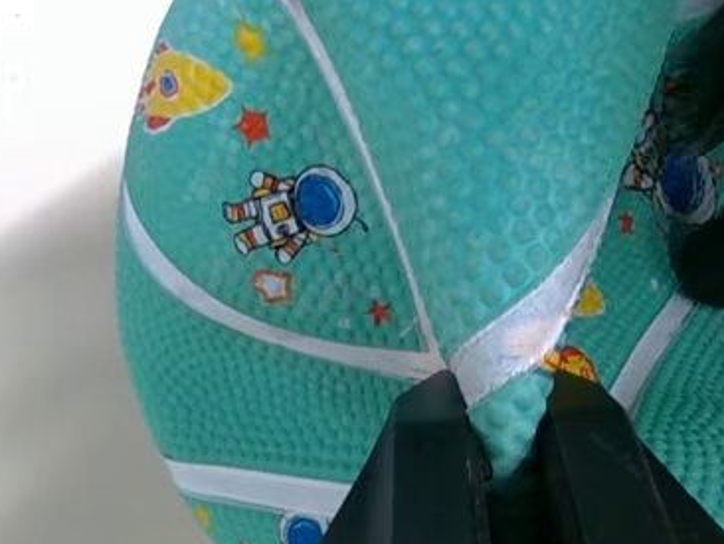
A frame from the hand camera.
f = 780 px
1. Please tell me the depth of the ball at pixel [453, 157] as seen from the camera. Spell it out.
Eight centimetres
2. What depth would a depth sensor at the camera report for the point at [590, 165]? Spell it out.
Eight centimetres
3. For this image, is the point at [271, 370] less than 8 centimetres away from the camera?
No
